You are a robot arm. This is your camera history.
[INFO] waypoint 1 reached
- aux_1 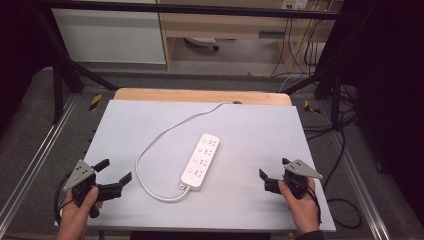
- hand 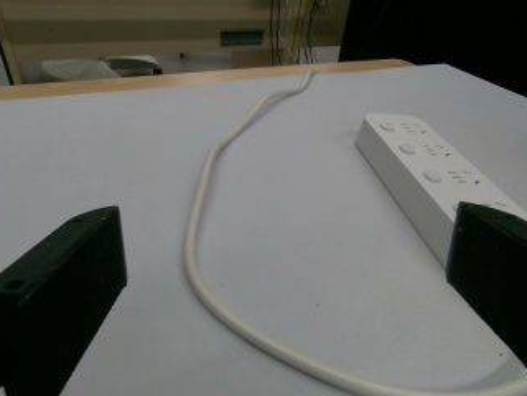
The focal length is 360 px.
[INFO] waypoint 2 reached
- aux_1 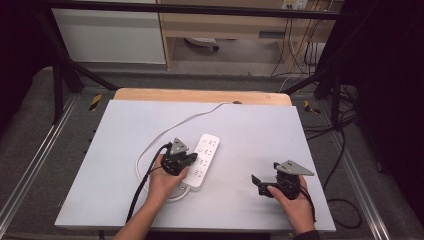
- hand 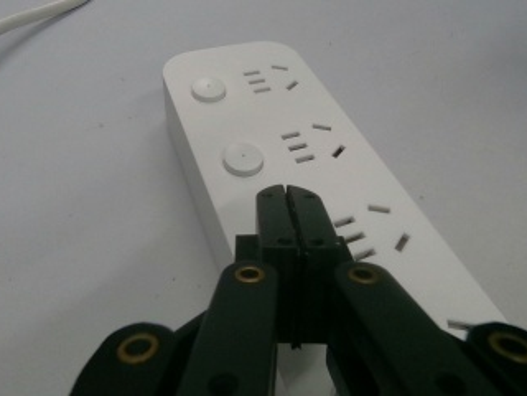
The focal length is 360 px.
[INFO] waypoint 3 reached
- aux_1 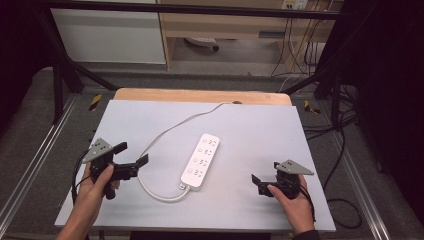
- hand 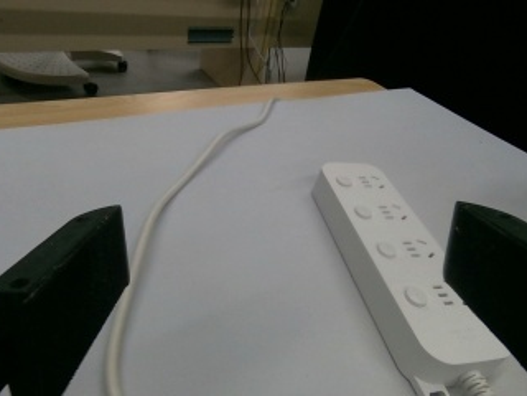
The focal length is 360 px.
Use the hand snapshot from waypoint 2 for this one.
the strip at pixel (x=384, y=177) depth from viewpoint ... 129mm
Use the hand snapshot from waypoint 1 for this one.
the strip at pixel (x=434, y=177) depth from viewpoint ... 281mm
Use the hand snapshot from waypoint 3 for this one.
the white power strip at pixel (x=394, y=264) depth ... 258mm
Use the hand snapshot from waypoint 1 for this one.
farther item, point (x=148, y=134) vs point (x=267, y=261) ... point (x=148, y=134)
